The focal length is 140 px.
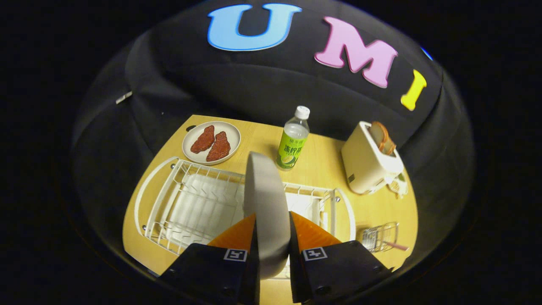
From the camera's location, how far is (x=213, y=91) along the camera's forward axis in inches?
18.43

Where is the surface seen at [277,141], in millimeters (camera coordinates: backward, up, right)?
(-484, 66, 8)

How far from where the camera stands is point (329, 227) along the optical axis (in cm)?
29.7

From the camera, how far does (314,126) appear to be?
0.589 metres

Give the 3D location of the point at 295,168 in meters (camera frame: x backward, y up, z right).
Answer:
(-0.421, -0.036, 0.064)

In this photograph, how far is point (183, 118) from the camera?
58.3cm

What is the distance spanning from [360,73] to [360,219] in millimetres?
584

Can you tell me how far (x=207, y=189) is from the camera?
307 mm

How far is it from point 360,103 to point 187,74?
741 mm

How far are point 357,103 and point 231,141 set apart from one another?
0.530m

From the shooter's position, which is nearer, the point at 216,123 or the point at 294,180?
the point at 294,180

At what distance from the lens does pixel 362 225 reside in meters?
0.297

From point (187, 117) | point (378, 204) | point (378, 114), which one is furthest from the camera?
point (187, 117)

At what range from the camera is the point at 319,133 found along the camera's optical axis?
0.622 metres

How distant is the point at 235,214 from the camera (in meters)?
0.280

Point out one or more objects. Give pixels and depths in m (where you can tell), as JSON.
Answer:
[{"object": "pale grey plate", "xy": [264, 199]}, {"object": "small wire basket", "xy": [381, 236]}, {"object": "wooden table", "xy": [322, 165], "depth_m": 0.439}, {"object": "pink-handled spoon", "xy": [396, 245]}, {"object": "white wire dish rack", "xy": [186, 203]}, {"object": "green-labelled bottle", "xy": [293, 140], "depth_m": 0.306}]

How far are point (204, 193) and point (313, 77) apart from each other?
1.780 feet

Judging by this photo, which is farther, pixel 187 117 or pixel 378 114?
pixel 187 117
